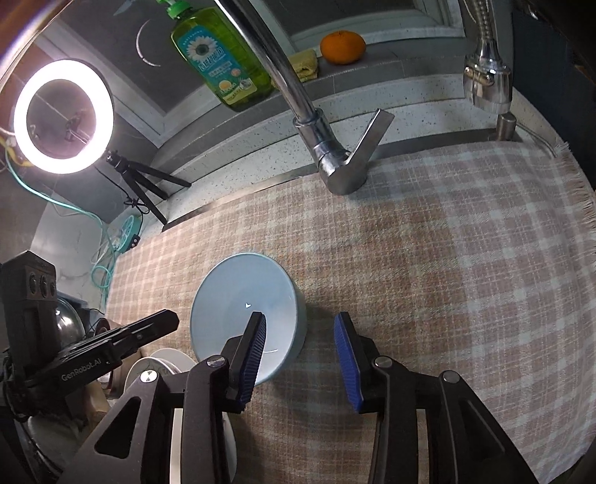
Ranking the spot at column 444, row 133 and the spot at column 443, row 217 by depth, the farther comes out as the spot at column 444, row 133.
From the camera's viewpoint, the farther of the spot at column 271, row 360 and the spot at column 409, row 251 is the spot at column 409, row 251.
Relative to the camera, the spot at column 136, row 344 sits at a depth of thirteen centimetres.
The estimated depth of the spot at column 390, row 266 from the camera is nineteen centimetres.
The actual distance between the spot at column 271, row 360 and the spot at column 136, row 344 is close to ten centimetres.
